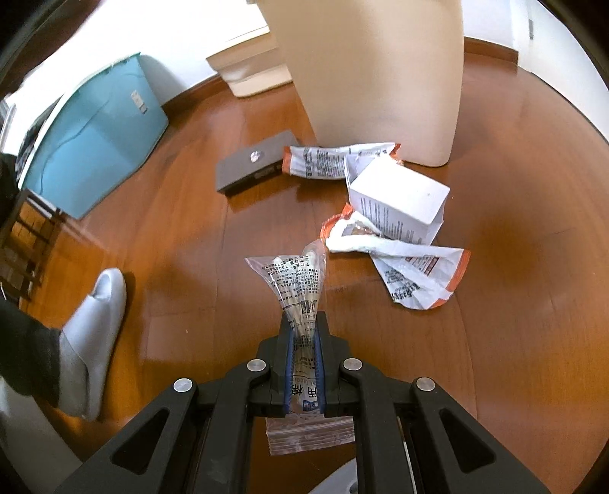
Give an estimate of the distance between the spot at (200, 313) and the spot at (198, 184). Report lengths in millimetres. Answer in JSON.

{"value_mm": 253}

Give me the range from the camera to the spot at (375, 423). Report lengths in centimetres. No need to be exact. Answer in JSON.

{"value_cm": 5}

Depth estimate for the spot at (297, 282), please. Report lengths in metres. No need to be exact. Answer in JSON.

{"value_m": 0.11}

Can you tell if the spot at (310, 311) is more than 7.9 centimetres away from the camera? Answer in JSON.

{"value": true}

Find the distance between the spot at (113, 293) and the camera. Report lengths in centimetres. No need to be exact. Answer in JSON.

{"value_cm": 28}

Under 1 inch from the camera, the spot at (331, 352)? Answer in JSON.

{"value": false}

